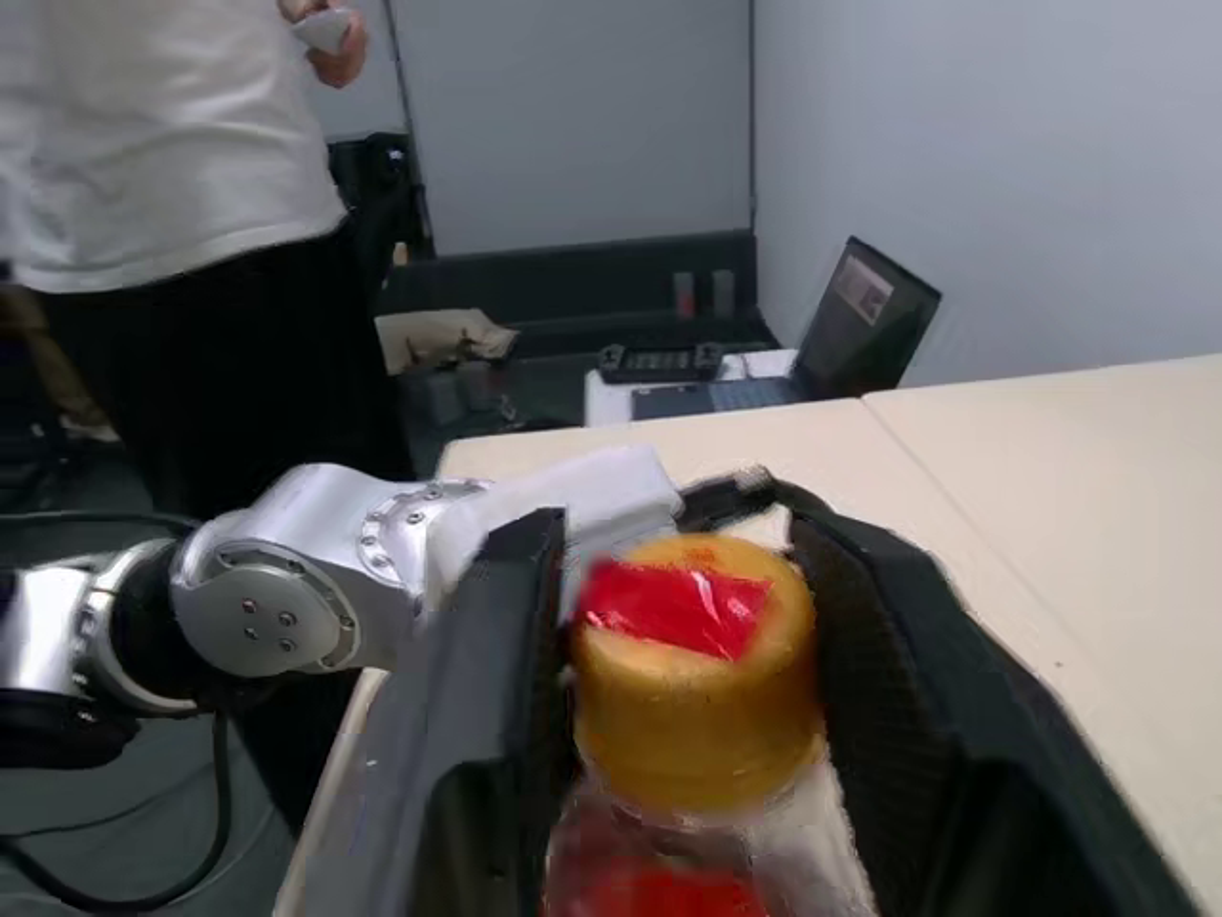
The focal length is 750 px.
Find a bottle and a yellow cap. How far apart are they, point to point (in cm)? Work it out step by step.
Bottle: pixel (697, 810), depth ~ 8.3 cm
Yellow cap: pixel (684, 730), depth ~ 8.0 cm
Gap across the image ~ 1.0 cm
Depth gap = 8.3 - 8.0 = 0.3 cm
Distance = sqrt(gap across the image**2 + depth gap**2) = sqrt(1.0**2 + 0.3**2) = 1.0 cm
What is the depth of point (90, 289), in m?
0.72
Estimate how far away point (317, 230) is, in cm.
80.5
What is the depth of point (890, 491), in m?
0.54
